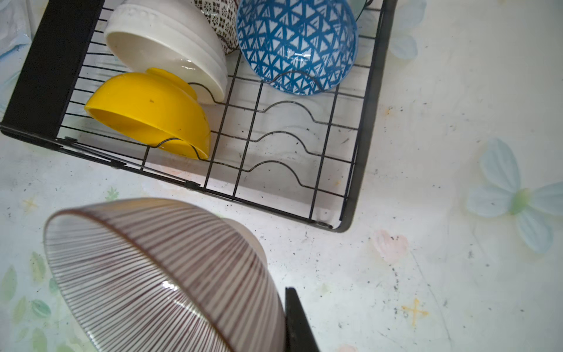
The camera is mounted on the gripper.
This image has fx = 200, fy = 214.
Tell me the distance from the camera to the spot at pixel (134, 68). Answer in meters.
0.223 metres
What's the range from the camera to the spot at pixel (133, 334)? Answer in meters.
0.107 metres
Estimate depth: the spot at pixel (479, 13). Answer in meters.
0.238 metres
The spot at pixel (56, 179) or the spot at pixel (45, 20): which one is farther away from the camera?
the spot at pixel (56, 179)
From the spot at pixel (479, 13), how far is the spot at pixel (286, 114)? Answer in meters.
0.256 metres
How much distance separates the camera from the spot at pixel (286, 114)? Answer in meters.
0.254 metres
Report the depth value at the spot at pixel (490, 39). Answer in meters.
0.233 metres
